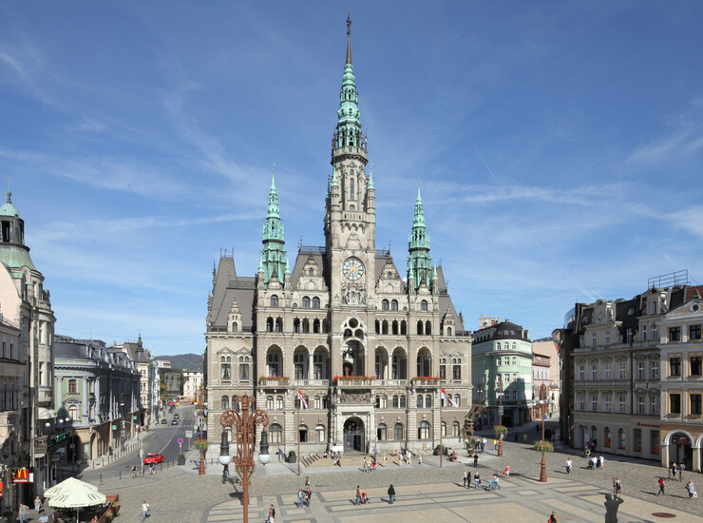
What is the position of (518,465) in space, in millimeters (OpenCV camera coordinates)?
(19378, 23685, 69188)

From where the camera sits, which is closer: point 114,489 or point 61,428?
point 114,489

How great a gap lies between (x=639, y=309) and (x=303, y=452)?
47.3 m

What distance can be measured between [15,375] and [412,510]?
33.4 meters

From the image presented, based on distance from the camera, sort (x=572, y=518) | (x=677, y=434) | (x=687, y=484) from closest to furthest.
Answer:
(x=572, y=518)
(x=687, y=484)
(x=677, y=434)

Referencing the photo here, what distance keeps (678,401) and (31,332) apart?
67412mm

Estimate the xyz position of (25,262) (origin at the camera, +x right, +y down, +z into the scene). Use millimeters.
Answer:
(-29705, 130, 54188)

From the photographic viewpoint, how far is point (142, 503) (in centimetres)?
4947

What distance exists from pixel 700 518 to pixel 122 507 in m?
45.5

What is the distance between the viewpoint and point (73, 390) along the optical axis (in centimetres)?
7556

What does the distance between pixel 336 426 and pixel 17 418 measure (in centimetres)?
4170

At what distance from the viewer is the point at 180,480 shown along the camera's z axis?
61875 mm

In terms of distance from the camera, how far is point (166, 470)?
2719 inches

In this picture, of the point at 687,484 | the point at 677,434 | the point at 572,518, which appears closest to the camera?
the point at 572,518

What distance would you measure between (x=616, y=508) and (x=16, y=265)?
166ft

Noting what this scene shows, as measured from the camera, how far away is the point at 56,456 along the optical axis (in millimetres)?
59156

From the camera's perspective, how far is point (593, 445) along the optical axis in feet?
260

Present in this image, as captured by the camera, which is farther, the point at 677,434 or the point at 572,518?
the point at 677,434

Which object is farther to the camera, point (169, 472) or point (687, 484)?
point (169, 472)

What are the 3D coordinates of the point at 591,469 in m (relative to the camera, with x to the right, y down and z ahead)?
(26.52, 22.95, 65.81)

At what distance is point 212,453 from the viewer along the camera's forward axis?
77312 mm

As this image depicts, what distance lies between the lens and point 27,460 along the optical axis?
49469mm

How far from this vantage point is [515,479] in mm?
60344
